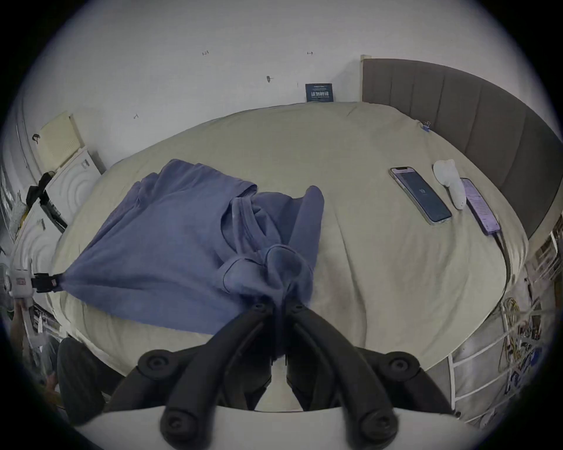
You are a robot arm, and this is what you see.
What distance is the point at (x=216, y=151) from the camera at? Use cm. About 42.5 centimetres
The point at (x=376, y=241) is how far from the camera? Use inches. About 7.6 inches
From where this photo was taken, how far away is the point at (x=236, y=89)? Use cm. About 77.2 centimetres
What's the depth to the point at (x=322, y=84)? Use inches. About 31.0 inches
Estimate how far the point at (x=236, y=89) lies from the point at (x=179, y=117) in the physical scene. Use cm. About 42.9 centimetres
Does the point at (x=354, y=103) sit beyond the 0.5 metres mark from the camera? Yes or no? Yes
